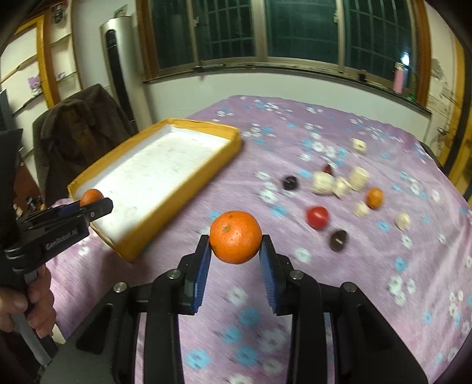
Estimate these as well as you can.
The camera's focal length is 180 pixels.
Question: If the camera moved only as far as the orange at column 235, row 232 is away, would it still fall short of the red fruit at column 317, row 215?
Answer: yes

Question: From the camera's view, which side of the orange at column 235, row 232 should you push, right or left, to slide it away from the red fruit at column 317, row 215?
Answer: right

